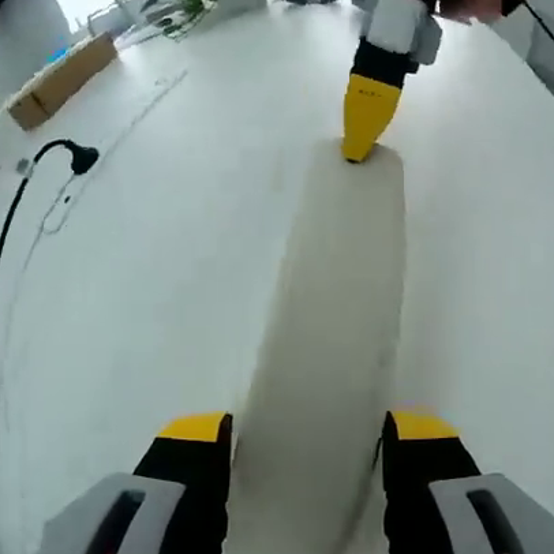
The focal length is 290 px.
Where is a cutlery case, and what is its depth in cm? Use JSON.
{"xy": [328, 363], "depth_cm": 10.6}
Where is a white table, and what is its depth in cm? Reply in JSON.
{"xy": [137, 306], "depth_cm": 15.8}
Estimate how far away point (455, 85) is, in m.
0.268
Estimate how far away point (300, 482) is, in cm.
8.6
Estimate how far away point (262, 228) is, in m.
0.178
